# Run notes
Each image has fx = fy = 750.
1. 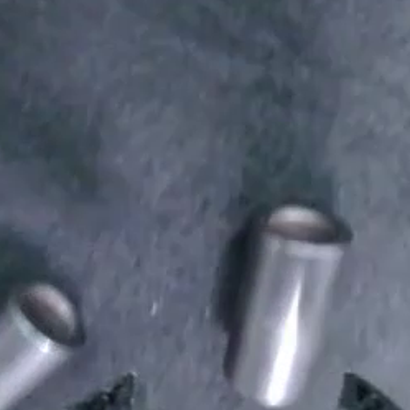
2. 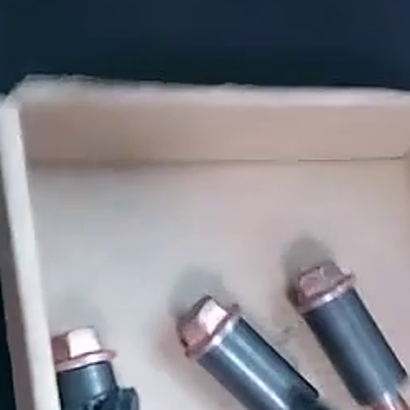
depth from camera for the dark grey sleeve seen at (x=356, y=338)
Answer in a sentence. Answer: The range from the camera to the dark grey sleeve seen at (x=356, y=338) is 24.1 cm.
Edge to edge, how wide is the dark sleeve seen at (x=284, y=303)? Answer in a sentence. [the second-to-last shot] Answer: The estimated width of the dark sleeve seen at (x=284, y=303) is 1.7 cm.
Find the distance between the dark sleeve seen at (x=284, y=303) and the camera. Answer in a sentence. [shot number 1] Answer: The z-distance from the camera to the dark sleeve seen at (x=284, y=303) is 13.8 cm.
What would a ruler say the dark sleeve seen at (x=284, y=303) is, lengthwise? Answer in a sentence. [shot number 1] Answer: From one end to the other, the dark sleeve seen at (x=284, y=303) is roughly 3.9 cm.
